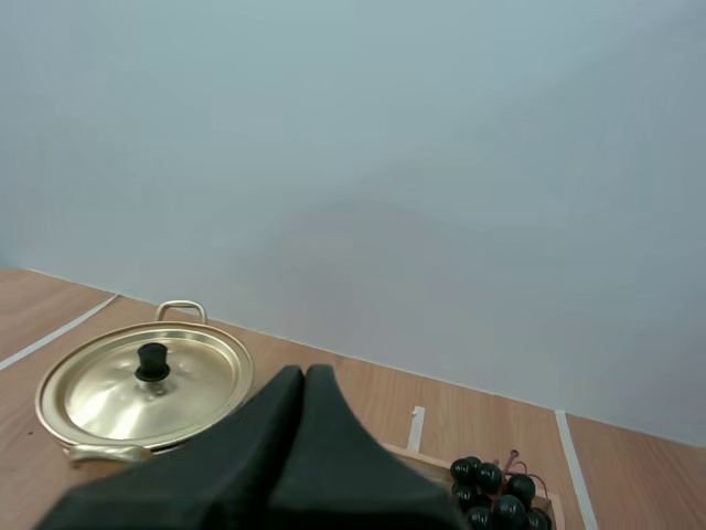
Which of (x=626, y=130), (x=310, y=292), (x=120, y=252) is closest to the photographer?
(x=626, y=130)

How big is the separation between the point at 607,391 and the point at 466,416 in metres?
0.165

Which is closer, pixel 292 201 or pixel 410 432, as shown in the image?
pixel 410 432

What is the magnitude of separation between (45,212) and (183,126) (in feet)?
0.903

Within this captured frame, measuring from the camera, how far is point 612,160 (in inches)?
15.63

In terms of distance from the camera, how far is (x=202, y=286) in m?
0.580

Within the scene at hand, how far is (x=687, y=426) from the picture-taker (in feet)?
1.571

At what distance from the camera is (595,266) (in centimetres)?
43.8

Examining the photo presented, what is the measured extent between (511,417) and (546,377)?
0.064 m

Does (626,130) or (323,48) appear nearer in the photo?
(626,130)

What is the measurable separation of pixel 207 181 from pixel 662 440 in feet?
2.004

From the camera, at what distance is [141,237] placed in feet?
1.887

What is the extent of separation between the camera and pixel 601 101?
0.380 metres

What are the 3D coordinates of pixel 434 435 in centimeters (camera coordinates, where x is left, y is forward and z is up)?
(-8.2, 45.2, -17.6)

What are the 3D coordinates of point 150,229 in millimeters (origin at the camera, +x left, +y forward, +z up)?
(272, 566, 52)

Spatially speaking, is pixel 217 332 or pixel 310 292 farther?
pixel 310 292

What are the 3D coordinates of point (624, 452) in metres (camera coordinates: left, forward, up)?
(-0.293, 0.463, -0.200)

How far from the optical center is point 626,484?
0.424 meters

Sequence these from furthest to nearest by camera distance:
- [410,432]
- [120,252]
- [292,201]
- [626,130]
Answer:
1. [120,252]
2. [292,201]
3. [410,432]
4. [626,130]

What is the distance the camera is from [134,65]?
480mm

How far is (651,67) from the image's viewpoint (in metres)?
0.362

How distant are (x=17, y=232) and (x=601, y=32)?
77.5cm

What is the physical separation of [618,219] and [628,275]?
0.203 feet
